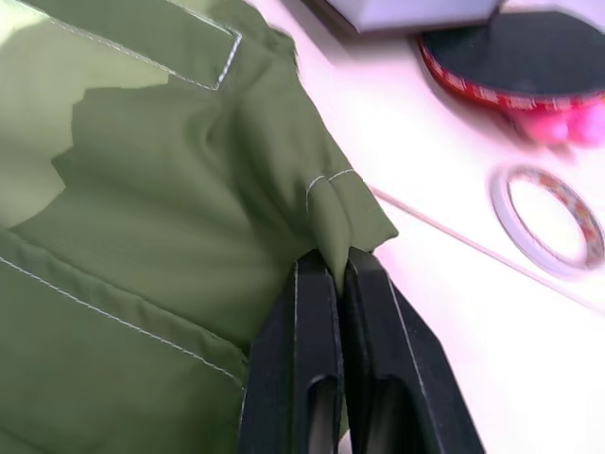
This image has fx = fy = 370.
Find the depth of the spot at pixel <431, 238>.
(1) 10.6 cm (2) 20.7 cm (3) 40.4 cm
(2)
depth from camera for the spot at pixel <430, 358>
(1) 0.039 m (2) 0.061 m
(2)
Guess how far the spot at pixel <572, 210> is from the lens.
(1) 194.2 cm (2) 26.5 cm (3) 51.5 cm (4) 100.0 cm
(2)
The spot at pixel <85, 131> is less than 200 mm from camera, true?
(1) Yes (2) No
(1)
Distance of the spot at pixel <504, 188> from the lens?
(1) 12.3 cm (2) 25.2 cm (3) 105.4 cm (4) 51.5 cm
(2)
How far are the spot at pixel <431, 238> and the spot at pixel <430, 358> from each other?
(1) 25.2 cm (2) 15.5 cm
(2)
